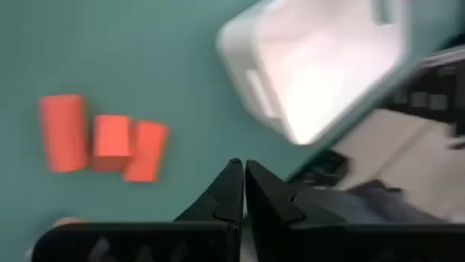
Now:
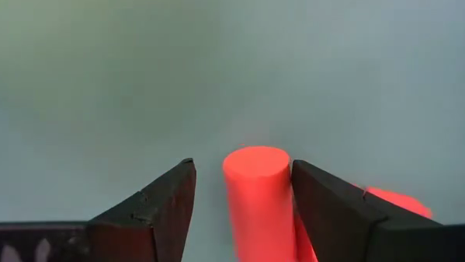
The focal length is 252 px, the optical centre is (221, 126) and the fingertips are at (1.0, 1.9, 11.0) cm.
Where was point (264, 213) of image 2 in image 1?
[64, 130]
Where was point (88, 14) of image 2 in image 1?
out of view
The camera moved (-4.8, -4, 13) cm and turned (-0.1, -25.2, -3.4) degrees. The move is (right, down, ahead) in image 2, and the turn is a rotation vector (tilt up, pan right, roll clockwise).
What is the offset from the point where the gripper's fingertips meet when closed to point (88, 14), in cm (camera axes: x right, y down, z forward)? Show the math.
In image 1: out of view, so can't triangulate
Depth by eye ≈ 10.2 cm
Right of the camera = (x − centre x) × depth / focal length = (88 − 221) × 10.2 / 252 = -5.4 cm
Down from the camera = (y − centre y) × depth / focal length = (14 − 126) × 10.2 / 252 = -4.5 cm
Offset = (right, down, depth) − fingertips = (-5.4, -4.5, 10.2) − (1.0, 1.9, 11.0) = (-6.4, -6.4, -0.8) cm
Would the fingertips close on that exact spot? no
